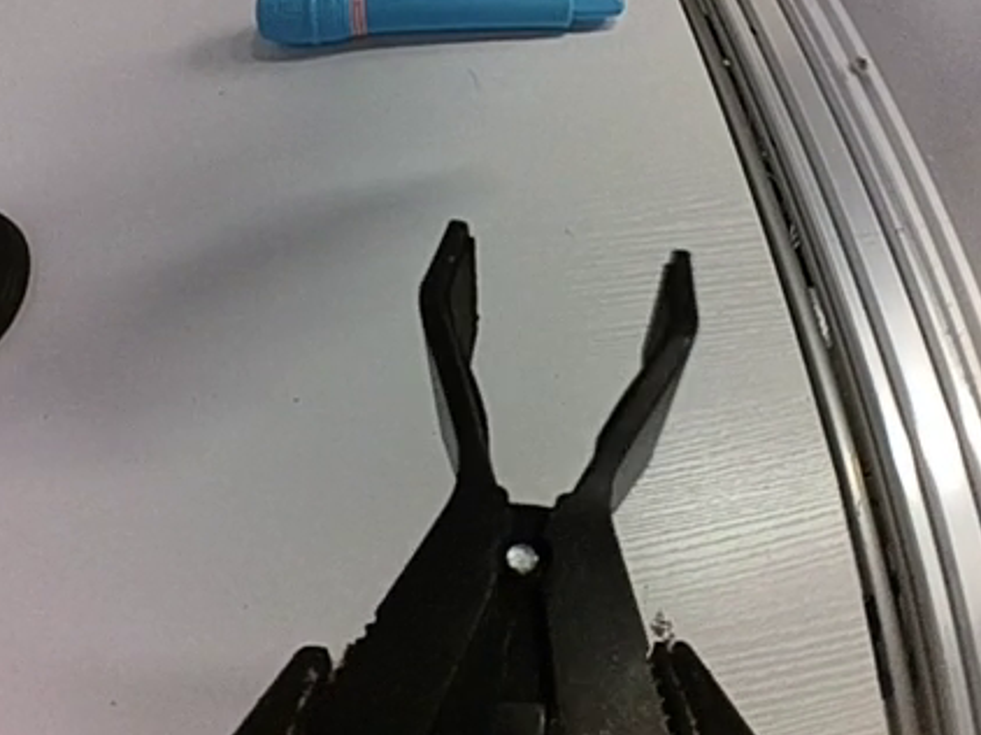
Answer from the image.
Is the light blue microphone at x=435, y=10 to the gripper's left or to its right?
Left.
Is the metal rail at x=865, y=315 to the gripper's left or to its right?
Right.
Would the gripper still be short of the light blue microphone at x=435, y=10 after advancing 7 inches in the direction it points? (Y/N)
Y.
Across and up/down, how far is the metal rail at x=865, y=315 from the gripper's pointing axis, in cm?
Right by 19.6 centimetres, down by 9.6 centimetres.
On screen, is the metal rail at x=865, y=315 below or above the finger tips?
Above.
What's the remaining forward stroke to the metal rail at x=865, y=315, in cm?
Approximately 28.1 centimetres.
